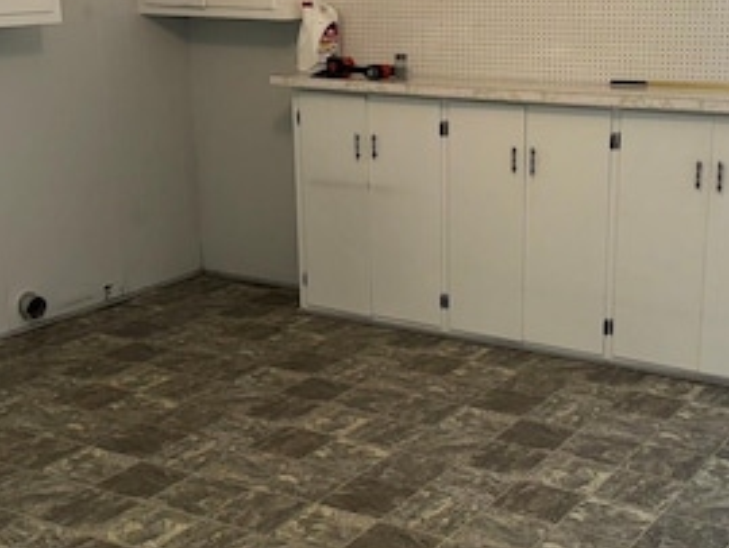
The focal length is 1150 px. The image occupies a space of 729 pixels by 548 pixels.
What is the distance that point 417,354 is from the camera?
15.3ft

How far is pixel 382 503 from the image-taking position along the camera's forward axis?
3380 mm

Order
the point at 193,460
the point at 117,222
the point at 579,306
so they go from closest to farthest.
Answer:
the point at 193,460 < the point at 579,306 < the point at 117,222

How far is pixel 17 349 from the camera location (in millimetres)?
4868

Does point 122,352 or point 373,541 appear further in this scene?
point 122,352

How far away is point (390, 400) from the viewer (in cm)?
418

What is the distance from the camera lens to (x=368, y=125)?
481cm

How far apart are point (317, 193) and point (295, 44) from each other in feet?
2.57

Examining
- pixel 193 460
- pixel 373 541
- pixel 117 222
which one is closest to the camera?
pixel 373 541

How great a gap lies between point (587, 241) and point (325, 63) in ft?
4.80

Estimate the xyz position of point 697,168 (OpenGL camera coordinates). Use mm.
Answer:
(1198, 378, -4055)

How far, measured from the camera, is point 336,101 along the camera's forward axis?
16.0 ft

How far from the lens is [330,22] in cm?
504

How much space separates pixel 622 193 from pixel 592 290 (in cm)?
41

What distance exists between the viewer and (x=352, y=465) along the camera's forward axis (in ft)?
11.9

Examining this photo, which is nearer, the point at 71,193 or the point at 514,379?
the point at 514,379

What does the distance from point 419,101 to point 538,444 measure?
1584mm

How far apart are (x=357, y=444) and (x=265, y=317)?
152cm

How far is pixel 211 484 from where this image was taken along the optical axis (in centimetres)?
355

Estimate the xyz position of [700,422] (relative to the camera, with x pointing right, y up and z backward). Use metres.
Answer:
(1.15, -0.51, -3.87)

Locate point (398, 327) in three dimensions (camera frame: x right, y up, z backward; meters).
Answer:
(0.15, -0.23, -4.97)

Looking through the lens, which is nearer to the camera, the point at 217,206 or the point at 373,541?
the point at 373,541

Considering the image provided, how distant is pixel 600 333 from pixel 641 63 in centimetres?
106
